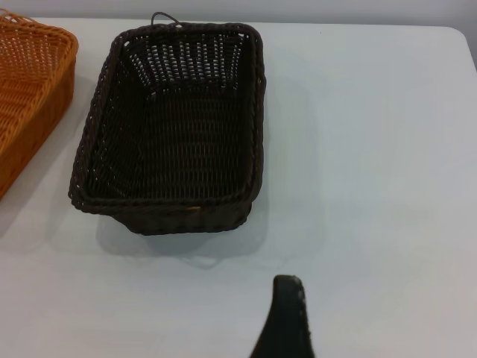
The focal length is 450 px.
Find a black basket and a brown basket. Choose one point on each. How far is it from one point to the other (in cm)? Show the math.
Black basket: at (179, 127), depth ~ 61.2 cm
Brown basket: at (30, 89), depth ~ 67.0 cm
Offset in the image plane ~ 23.3 cm
Depth offset = 67.0 - 61.2 = 5.8 cm
Straight-line distance = sqrt(offset in the image plane**2 + depth offset**2) = sqrt(23.3**2 + 5.8**2) = 24.0 cm
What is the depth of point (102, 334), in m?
0.464
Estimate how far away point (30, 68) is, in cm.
67.3
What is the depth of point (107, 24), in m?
0.743
